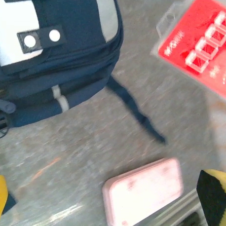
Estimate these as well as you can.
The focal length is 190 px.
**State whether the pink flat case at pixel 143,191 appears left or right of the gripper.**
right

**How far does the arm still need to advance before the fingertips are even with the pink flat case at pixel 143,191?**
20.1 centimetres

